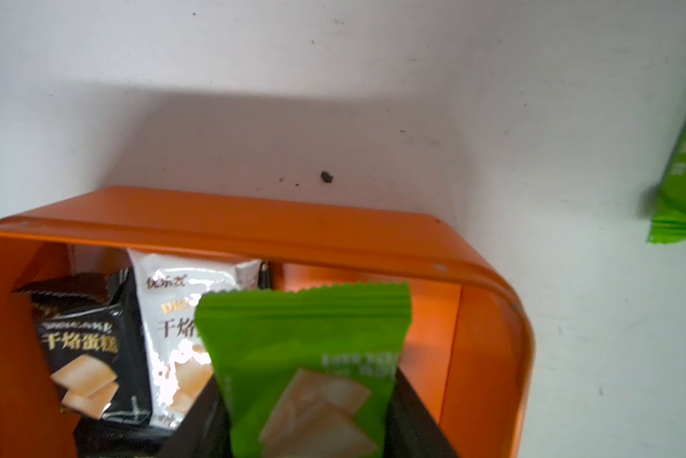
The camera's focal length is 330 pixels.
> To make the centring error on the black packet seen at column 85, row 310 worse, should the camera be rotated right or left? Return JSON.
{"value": "right"}
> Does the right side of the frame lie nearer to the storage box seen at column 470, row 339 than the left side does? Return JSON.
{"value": "yes"}
